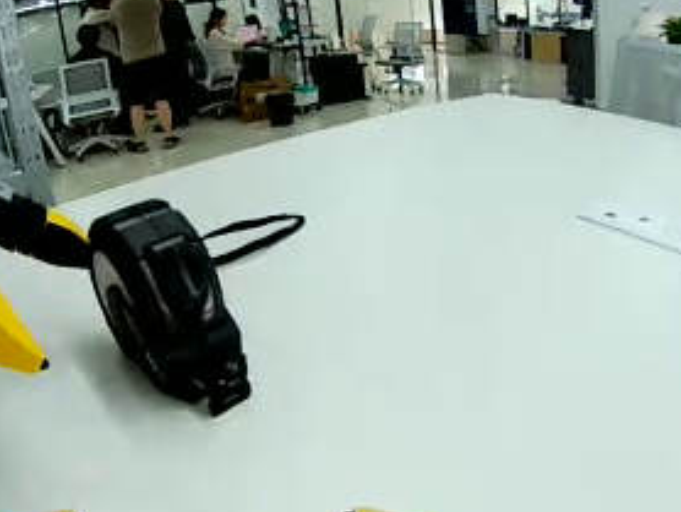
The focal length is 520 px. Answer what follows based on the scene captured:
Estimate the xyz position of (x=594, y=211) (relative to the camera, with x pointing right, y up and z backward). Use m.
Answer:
(0.235, 0.040, -0.433)

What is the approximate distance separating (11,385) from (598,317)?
0.343 m

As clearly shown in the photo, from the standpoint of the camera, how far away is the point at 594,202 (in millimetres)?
459

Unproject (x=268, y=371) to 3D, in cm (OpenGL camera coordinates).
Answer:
(-3.5, -5.8, -25.4)

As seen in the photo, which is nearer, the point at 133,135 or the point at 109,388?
the point at 109,388

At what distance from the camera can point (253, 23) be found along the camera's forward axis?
17.195 feet

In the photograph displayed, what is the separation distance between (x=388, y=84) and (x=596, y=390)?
5251 mm

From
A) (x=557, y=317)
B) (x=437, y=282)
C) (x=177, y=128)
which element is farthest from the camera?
(x=177, y=128)

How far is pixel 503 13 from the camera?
19.168ft

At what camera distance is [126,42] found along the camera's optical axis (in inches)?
146.17

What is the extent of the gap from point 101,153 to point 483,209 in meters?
4.346

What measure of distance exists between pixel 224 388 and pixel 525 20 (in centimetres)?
659.5

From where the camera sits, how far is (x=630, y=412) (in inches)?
8.31

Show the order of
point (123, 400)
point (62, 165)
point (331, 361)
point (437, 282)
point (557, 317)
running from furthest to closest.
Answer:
point (62, 165) → point (437, 282) → point (557, 317) → point (331, 361) → point (123, 400)

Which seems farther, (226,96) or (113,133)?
(226,96)

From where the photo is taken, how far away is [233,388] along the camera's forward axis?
227 mm

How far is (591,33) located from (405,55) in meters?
2.105

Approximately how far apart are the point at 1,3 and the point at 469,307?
0.958 metres

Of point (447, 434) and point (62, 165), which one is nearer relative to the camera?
point (447, 434)

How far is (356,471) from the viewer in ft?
0.636

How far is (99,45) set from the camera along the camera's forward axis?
372.7 centimetres

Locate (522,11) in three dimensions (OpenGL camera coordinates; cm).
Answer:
(238.0, 292.9, -559.4)

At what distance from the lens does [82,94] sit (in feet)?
12.356
